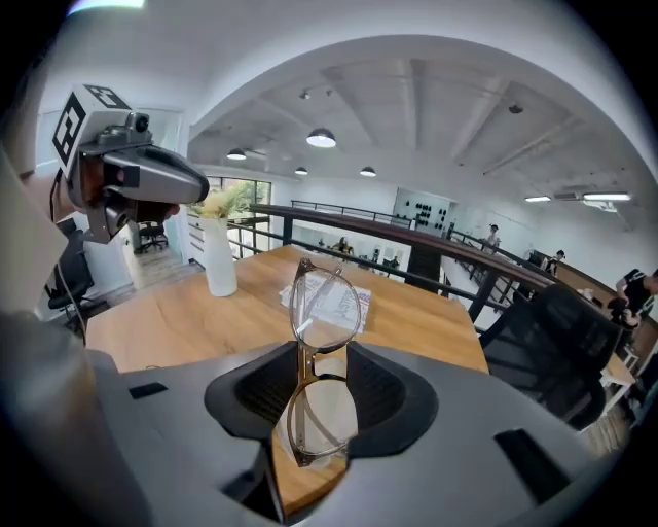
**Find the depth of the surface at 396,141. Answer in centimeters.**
The surface at 396,141 sits about 410.3 cm away.

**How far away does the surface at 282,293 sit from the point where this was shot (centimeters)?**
44.7 cm, roughly.

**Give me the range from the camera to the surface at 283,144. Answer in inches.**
Around 185.8 in.

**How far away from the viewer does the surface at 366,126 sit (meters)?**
The depth is 3.536 m.

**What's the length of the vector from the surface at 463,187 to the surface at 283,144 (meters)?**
Estimated: 6.759 m.

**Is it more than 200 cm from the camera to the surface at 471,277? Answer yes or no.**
Yes.

